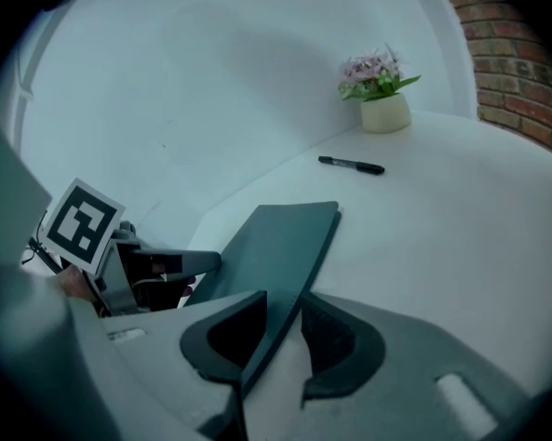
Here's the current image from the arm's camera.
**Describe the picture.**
A gripper reaches over a white table holding a dark flat rectangular object, a black pen and a potted plant with pink flowers, with another gripper-like device bearing a black-and-white marker at the left.

**Can you see whether the spot at <203, 185> or the spot at <399, 160> is farther from the camera?**
The spot at <203, 185>

**Tell me if the spot at <266, 230> is nearer to the camera than 0.1 meters.**
No

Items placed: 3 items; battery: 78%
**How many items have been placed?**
3 items

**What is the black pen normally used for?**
Writing or marking

**need distance the notebook located at <282, 232> to the spot at <385, 220>
In m, please.**
0.114 meters

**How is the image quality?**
The image is slightly soft, with a cool tint and dark corners.

**distance from camera to the notebook located at <282, 232>? In m, please.**
0.167 meters

